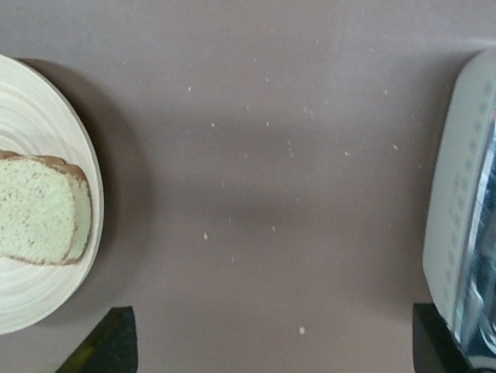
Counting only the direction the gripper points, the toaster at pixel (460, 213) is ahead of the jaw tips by 5.9 in.
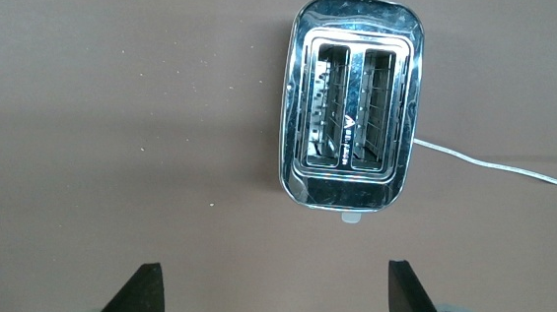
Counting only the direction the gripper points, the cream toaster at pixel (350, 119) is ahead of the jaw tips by 10.8 in.
